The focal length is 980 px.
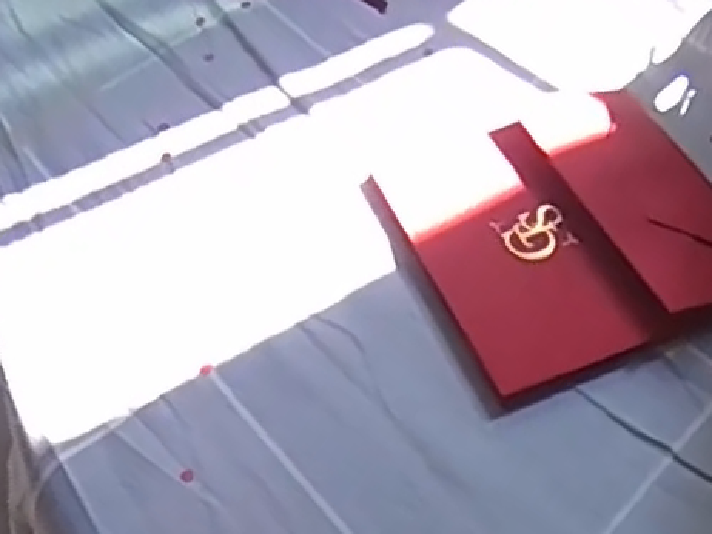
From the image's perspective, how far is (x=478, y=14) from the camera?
53.4 centimetres

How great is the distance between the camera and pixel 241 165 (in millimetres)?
467

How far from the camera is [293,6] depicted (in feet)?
1.81

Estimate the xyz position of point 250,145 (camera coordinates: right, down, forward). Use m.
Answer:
(-0.050, -0.057, 0.476)

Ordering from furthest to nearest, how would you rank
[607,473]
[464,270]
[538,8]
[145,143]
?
[538,8] → [145,143] → [464,270] → [607,473]

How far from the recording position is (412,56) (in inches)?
20.33

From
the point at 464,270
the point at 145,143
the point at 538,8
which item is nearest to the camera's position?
the point at 464,270

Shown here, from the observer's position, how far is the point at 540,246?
41.6 centimetres

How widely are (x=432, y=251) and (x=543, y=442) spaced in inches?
3.93

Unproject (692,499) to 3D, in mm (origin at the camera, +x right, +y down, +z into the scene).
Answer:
(120, 83, 338)

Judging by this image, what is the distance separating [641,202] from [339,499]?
182 mm

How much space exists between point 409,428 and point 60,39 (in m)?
0.31

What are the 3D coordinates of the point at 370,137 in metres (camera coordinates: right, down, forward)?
(0.007, -0.061, 0.473)

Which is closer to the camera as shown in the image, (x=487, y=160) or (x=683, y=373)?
(x=683, y=373)

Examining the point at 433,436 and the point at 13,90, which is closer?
the point at 433,436

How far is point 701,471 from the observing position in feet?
1.13

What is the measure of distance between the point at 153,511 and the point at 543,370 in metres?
0.15

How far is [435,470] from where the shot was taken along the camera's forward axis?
36.0 cm

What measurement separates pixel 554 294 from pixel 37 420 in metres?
0.21

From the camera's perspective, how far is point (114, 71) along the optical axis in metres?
0.53

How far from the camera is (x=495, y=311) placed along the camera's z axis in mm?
395

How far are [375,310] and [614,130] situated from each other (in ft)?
0.48

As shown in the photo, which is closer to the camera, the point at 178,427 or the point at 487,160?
the point at 178,427
